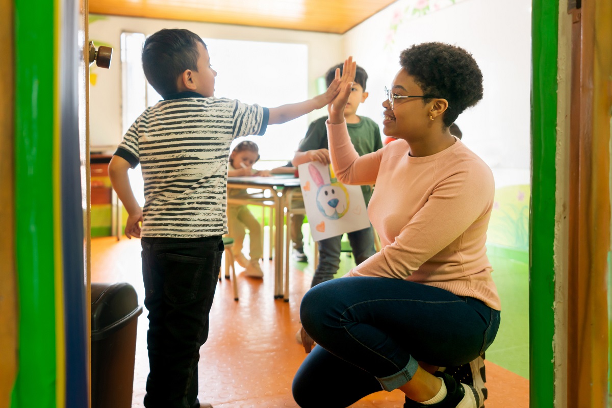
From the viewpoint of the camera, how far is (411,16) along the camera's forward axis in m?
5.53

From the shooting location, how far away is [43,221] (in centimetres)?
52

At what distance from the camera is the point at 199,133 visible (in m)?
1.41

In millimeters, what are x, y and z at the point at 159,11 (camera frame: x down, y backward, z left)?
(-2380, -6262, 1807)

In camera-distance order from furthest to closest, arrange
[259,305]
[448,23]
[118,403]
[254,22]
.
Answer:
1. [254,22]
2. [448,23]
3. [259,305]
4. [118,403]

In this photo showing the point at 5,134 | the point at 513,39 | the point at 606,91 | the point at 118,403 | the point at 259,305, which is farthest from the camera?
the point at 513,39

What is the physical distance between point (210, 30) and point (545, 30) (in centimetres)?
652

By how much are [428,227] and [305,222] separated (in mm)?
5294

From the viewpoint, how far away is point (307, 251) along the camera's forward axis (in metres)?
4.79

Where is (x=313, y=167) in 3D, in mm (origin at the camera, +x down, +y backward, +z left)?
(-184, -2549, -40)

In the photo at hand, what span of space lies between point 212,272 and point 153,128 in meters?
0.44

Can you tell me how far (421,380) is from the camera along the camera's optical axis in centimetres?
119

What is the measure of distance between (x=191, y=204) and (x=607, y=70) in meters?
1.02

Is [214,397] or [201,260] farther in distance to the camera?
[214,397]

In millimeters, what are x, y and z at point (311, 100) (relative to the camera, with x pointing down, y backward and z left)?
(-308, -1512, -16)

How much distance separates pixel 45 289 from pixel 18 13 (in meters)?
0.28

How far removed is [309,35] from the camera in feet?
23.9

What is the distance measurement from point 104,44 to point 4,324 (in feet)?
21.3

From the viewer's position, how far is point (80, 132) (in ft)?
2.25

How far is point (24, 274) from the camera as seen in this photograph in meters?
0.52

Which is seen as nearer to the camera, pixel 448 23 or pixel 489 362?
pixel 489 362

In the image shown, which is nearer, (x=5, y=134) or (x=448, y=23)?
(x=5, y=134)

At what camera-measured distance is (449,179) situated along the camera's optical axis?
1.26 meters
